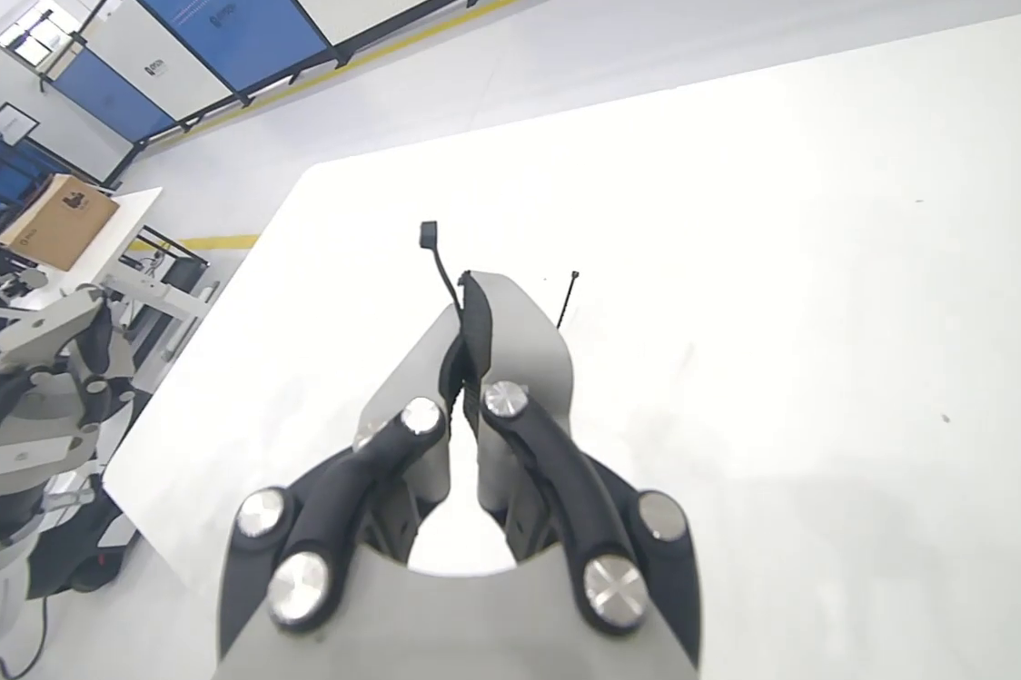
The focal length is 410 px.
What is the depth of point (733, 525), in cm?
21.7
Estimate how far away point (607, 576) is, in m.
0.06
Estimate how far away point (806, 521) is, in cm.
20.4
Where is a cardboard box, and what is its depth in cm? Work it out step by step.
Position in the image: (55, 229)
Edges: (30, 258), (89, 184)
Size in the image = √((89 − 30)² + (258 − 184)²) = 95 px
True size ≈ 29.8 cm
Distance from the camera = focal length × true size / size in the image = 410 × 29.8 / 95 = 128.6 cm
